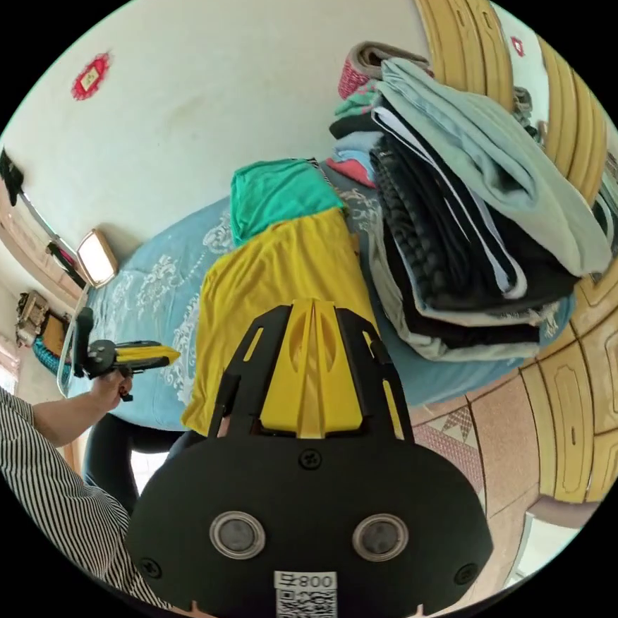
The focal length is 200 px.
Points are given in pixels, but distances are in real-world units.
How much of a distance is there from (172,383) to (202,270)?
41.4 cm

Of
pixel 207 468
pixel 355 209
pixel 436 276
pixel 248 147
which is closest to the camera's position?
pixel 207 468

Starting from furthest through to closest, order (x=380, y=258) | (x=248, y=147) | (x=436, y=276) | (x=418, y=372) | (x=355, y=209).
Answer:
(x=248, y=147), (x=355, y=209), (x=380, y=258), (x=418, y=372), (x=436, y=276)

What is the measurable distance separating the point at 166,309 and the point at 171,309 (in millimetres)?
34

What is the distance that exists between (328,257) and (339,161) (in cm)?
68.8

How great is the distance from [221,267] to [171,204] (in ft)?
3.004

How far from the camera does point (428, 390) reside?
294 millimetres

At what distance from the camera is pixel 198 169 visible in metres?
0.786

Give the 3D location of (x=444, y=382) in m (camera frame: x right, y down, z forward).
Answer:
(0.242, 0.132, 0.291)

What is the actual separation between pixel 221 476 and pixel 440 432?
99.2cm

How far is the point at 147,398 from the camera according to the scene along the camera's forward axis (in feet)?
1.505

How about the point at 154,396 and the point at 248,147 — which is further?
the point at 248,147

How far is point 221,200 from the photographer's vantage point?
92.9 cm

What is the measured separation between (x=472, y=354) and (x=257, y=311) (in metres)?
0.391

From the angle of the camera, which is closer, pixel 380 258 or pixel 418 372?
pixel 418 372

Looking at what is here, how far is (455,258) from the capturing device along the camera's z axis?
0.648ft

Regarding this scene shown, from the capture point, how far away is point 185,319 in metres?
0.576

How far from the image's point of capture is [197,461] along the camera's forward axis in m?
0.041

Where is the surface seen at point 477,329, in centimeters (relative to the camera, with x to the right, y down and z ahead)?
(27.2, 3.4, 24.9)

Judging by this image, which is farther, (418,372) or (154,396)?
(154,396)

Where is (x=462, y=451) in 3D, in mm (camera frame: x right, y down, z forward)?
(678, 631, 573)

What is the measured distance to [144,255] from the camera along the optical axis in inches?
36.39

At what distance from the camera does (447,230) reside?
0.204 m
